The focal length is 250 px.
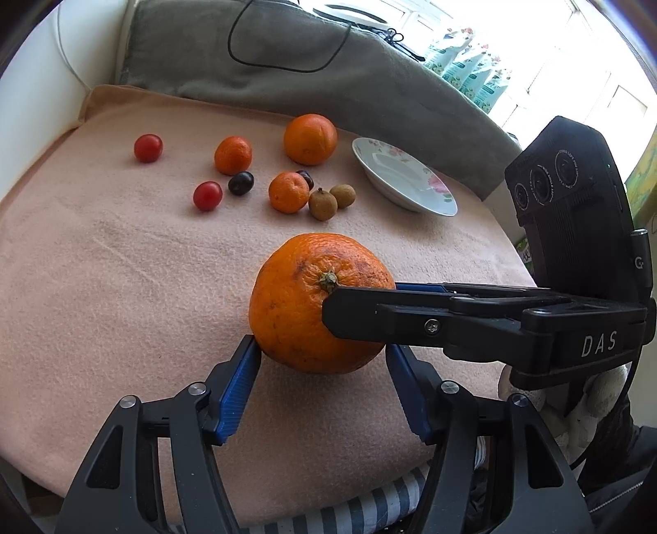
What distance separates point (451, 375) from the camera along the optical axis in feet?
0.579

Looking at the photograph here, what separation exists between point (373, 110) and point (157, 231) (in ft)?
1.193

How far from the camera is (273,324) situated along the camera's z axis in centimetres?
9.9

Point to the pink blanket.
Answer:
(102, 267)

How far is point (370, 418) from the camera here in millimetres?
134

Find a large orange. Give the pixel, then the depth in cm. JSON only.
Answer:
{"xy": [316, 304], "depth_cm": 9.7}

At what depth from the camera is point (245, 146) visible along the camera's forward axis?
0.215 meters

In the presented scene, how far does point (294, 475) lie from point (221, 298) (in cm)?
11.3

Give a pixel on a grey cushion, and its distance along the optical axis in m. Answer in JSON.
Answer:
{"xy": [287, 89], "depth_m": 0.295}

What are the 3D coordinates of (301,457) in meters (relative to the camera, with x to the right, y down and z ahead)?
(-0.012, 0.098, 0.108)

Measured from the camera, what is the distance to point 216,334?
0.133 metres

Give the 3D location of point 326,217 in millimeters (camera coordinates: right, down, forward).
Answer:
(2, -51, 228)

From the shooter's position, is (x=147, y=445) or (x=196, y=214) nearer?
(x=147, y=445)

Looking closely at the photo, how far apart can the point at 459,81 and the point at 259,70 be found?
1.653 ft

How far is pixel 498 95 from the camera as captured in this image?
0.435 meters

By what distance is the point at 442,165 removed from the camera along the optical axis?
463 millimetres

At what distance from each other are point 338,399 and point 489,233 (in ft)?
1.476

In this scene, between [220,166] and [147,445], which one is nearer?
[147,445]

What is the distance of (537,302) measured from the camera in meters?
0.065

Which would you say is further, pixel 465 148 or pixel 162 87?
pixel 465 148

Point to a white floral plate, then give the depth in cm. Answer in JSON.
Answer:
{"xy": [404, 177], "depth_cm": 37.2}
